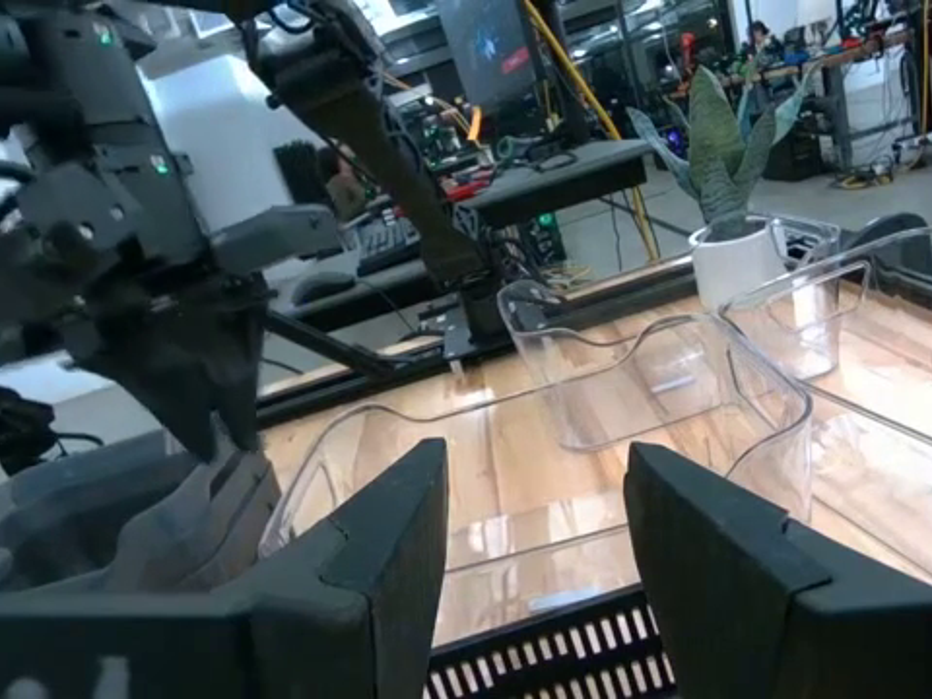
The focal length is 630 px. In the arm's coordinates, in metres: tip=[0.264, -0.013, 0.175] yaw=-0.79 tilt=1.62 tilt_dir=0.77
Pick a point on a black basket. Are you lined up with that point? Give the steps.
Black basket: at (581, 651)
Where the gripper would land if lowered vertically: below the image
Error right in the image ≈ -0.015 m
Error up in the image ≈ 0.114 m
Image right, in the arm's axes = (cos(yaw), sin(yaw)) = (cos(-0.79), sin(-0.79)) = (0.704, -0.710)
Image up, in the arm's axes = (-sin(yaw), cos(yaw)) = (0.710, 0.704)
Move = error right * image right + error up * image up = -0.015 * (0.704, -0.710) + 0.114 * (0.710, 0.704) = (0.070, 0.091) m
New position = tip + move = (0.264, -0.013) + (0.070, 0.091) = (0.334, 0.078) m
Distance to move = sqrt(0.070^2 + 0.091^2) = 0.115 m
Lined up (within 0.02 m)? 0.115 >= 0.02, so no
